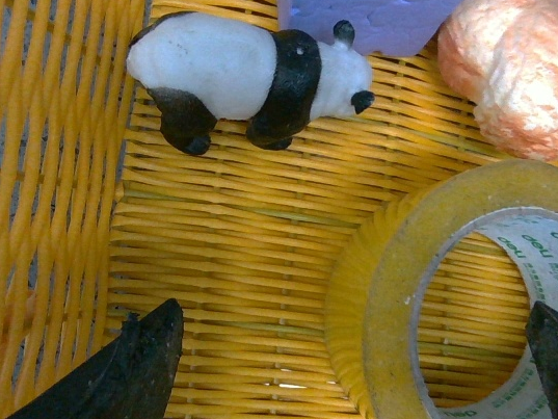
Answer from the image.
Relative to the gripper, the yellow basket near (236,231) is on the left.
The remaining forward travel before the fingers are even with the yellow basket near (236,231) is 62 mm.
